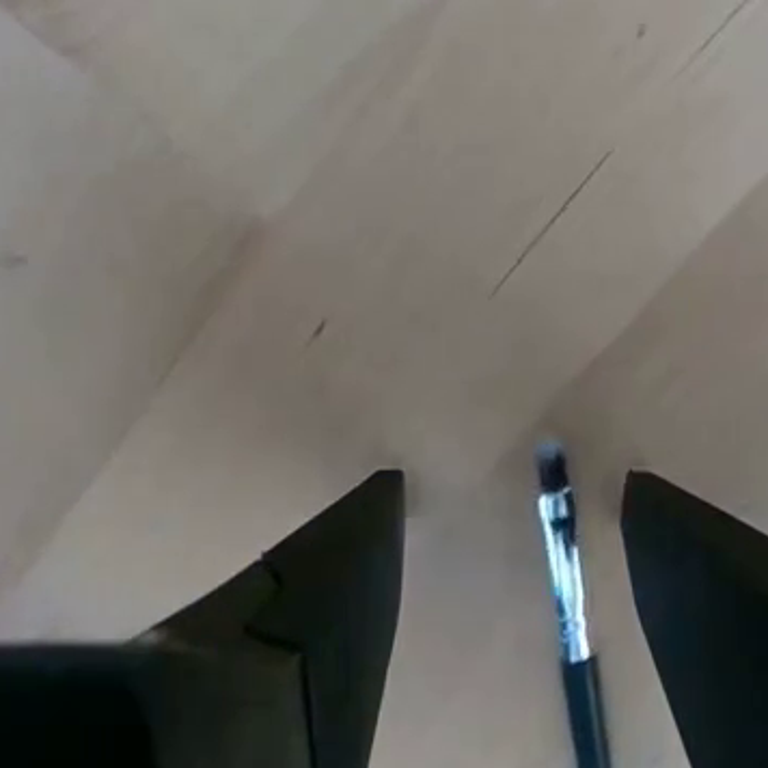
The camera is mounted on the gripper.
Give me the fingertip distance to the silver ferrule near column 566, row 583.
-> 17mm
